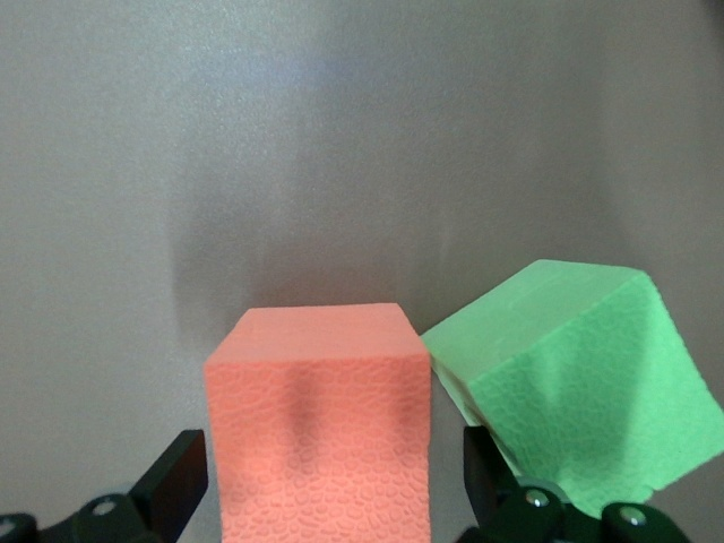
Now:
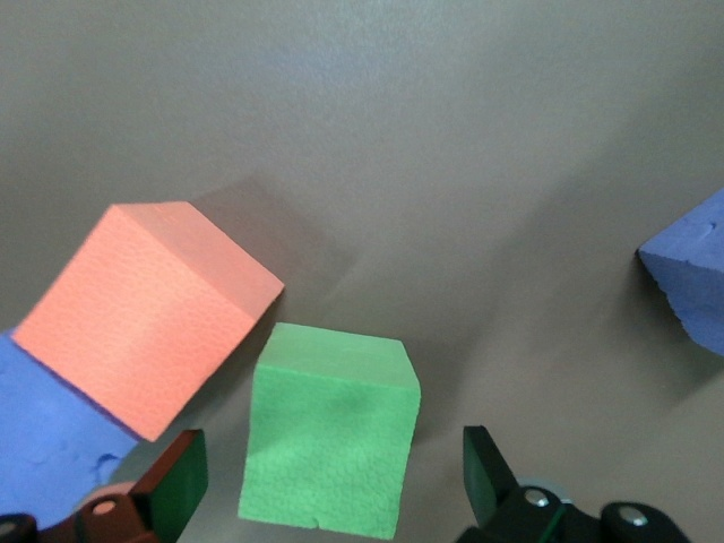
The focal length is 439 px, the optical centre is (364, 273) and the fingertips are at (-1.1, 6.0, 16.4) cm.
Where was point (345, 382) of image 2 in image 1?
[567, 326]
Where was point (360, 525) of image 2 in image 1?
[694, 454]
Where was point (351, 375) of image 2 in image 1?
[559, 316]
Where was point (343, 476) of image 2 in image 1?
[649, 423]
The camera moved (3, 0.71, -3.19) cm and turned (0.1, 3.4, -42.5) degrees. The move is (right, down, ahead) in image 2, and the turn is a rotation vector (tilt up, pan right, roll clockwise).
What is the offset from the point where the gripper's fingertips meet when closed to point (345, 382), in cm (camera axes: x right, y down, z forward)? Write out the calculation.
In image 1: (567, 326)
Lens distortion: small
With the camera's turn undone = (567, 326) rotated by (-0.1, -3.4, 42.5) degrees = (452, 437)
Disparity in x = 452 − 345 = 107 px
Pixels from centre = 452 − 364 = 88 px
Depth = (focal length × move right − pixels from centre × move ahead) ÷ disparity = (439 × 3 − 88 × (-3.19)) ÷ 107 = (1317 − (-280.72)) ÷ 107 = 1597.72 ÷ 107 = 14.9 cm
Right of the camera = (x − centre x) × depth ÷ focal length = (345 − 364) × 14.9 ÷ 439 = -0.6 cm
Down from the camera = (y − centre y) × depth ÷ focal length = (382 − 273) × 14.9 ÷ 439 = 3.7 cm
Offset = (right, down, depth) − fingertips = (-0.6, 3.7, 14.9) − (-1.1, 6.0, 16.4) = (0.5, -2.3, -1.5) cm
Between the fingers? no
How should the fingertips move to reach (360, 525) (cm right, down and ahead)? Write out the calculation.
In image 1: (694, 454)
Lens distortion: small
With the camera's turn undone = (694, 454) rotated by (-0.1, -3.4, 42.5) degrees = (458, 611)
Disparity in x = 458 − 360 = 98 px
Pixels from centre = 458 − 364 = 94 px
Depth = (focal length × move right − pixels from centre × move ahead) ÷ disparity = (439 × 3 − 94 × (-3.19)) ÷ 98 = (1317 − (-299.86)) ÷ 98 = 1616.86 ÷ 98 = 16.5 cm
Right of the camera = (x − centre x) × depth ÷ focal length = (360 − 364) × 16.5 ÷ 439 = -0.2 cm
Down from the camera = (y − centre y) × depth ÷ focal length = (525 − 273) × 16.5 ÷ 439 = 9.5 cm
Offset = (right, down, depth) − fingertips = (-0.2, 9.5, 16.5) − (-1.1, 6.0, 16.4) = (0.9, 3.5, 0.1) cm
Between the fingers? no
